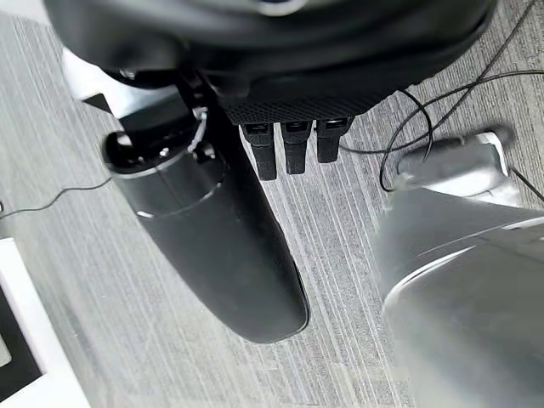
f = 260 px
Work out how far point 359,244 is from the camera's viewpoint.
[A] 16.5 inches
[B] 25.4 inches
-> B
Checking: how far is point 487,48 from point 493,63?
[A] 2.6 inches
[B] 1.2 inches
-> B
depth from camera for point 19,216
[A] 63.0 inches
[B] 42.1 inches
-> B
From where this photo was taken, how far away is point 360,91?
[A] 1.4 inches
[B] 2.7 inches
[C] 0.7 inches
-> B
Does point 73,111 appear closer to the camera than point 145,378 in this picture?
[A] No
[B] Yes
-> B
